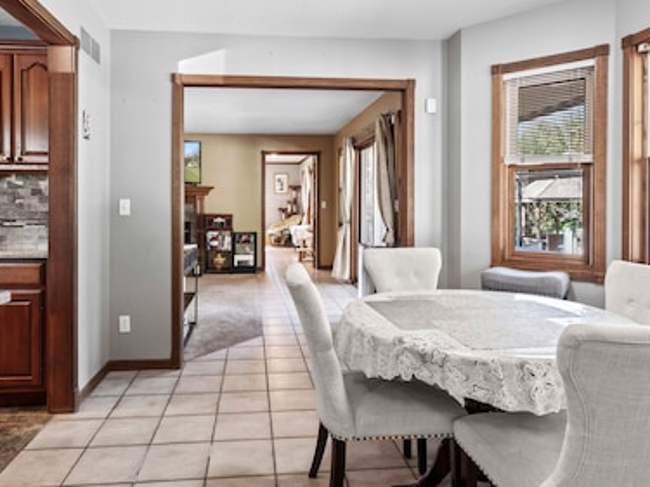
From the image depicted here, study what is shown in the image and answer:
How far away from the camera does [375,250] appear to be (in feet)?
9.17

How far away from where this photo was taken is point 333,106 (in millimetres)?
5709

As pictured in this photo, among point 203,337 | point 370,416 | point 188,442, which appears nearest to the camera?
point 370,416

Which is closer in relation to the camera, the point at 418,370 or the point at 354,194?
the point at 418,370

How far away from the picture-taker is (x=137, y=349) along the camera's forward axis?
3.28 metres

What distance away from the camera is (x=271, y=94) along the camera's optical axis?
199 inches

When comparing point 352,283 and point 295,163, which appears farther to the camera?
point 295,163

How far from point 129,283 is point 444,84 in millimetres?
2658

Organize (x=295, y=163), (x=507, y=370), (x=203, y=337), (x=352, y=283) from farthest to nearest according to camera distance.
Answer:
(x=295, y=163)
(x=352, y=283)
(x=203, y=337)
(x=507, y=370)

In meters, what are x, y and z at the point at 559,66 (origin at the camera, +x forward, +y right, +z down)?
(2.91, 1.42, -1.09)

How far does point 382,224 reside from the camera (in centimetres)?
516

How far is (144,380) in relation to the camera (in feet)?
10.2

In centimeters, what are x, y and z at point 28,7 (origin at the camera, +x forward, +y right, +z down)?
(196, -133, -106)

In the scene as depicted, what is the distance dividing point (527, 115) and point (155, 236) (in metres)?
2.61

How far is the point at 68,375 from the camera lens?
261 centimetres

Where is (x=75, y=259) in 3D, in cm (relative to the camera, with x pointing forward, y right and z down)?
(258, -140, 8)

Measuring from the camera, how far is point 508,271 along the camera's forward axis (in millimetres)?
3037

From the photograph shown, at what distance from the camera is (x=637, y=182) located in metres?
2.69

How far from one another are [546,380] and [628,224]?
175 cm

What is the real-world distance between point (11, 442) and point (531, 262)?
3.08 m

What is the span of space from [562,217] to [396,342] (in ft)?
6.44

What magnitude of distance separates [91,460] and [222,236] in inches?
222

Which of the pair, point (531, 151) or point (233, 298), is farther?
point (233, 298)
